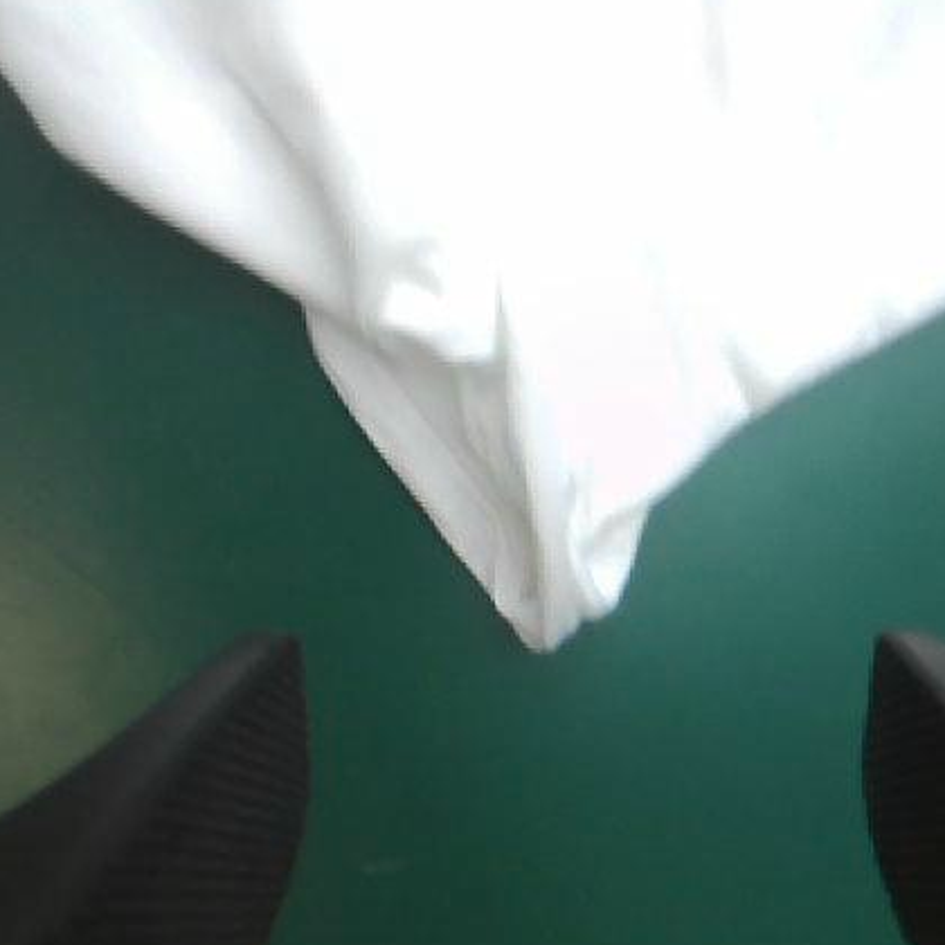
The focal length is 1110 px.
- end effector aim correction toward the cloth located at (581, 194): left 0.001 m; up 0.035 m
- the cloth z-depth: 0.225 m
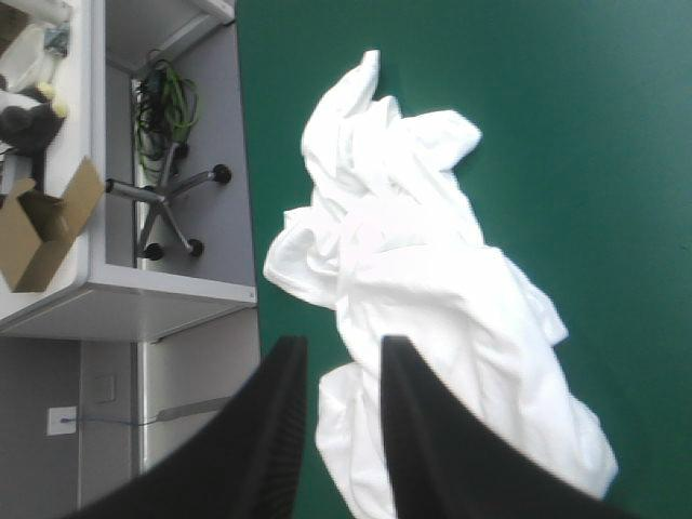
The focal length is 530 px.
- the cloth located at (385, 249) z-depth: 0.392 m
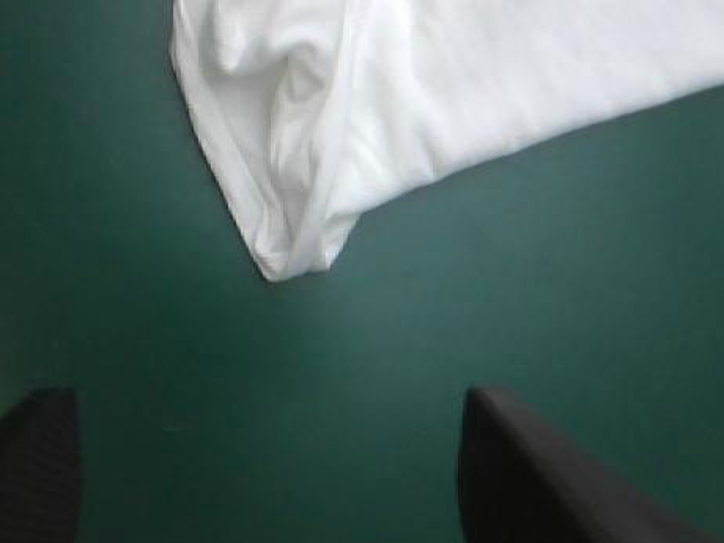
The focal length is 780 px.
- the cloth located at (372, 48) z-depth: 0.274 m
